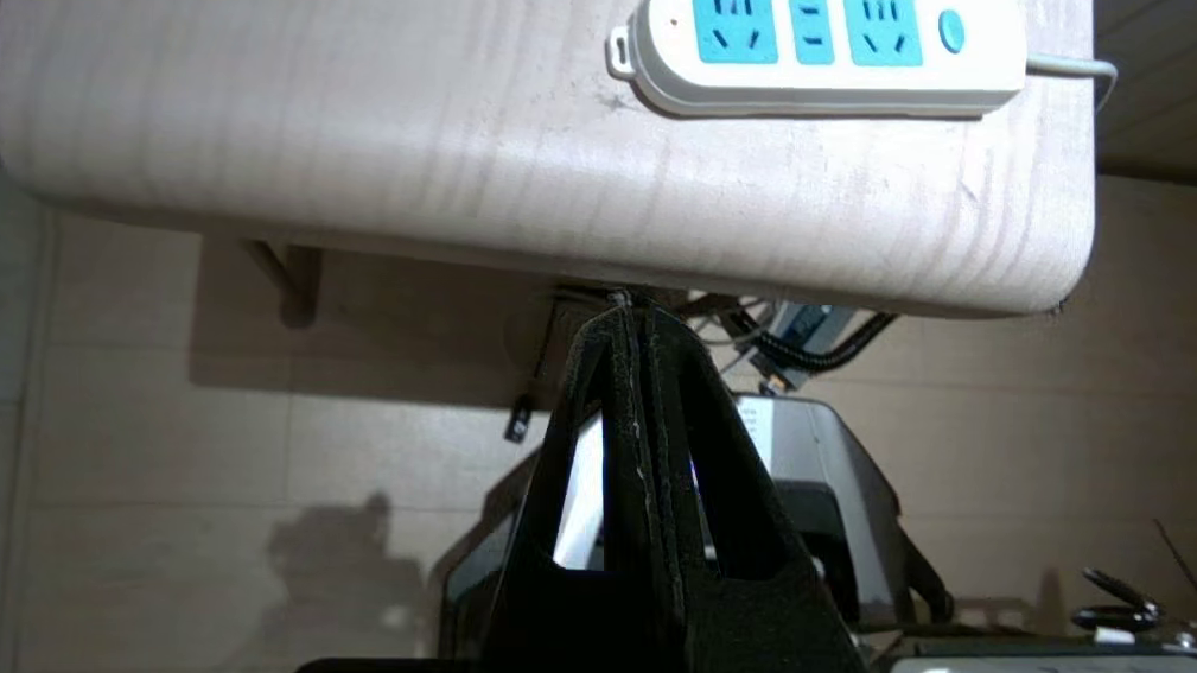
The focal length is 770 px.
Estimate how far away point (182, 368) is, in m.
1.038
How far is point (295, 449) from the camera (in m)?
1.068
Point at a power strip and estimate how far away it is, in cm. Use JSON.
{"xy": [747, 39], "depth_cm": 30.1}
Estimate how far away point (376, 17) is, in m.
0.307
